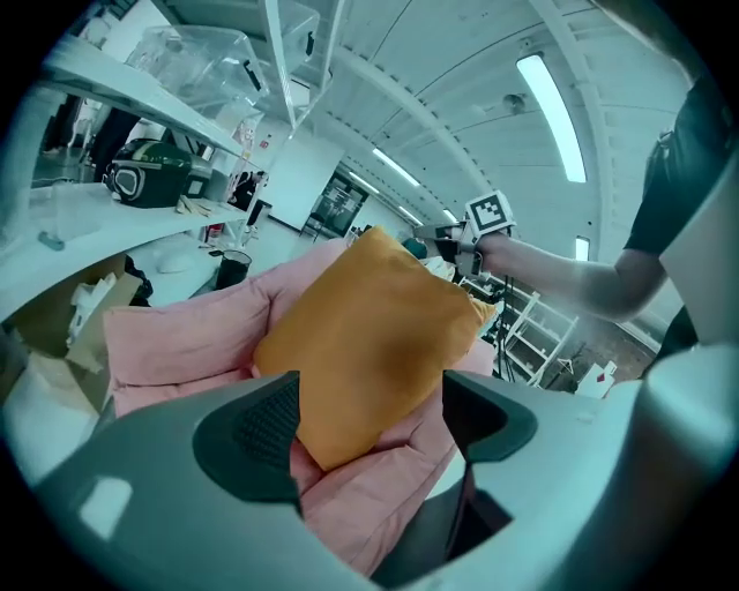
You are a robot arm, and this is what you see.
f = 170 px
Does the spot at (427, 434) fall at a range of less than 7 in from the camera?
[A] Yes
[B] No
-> B
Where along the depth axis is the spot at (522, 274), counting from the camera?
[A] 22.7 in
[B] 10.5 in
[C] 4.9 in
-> B
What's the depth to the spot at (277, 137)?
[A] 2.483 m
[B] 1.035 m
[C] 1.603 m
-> B
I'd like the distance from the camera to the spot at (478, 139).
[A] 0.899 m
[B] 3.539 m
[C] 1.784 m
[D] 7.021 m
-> C
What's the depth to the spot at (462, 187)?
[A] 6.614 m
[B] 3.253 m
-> B
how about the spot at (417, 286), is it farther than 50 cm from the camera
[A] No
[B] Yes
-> A
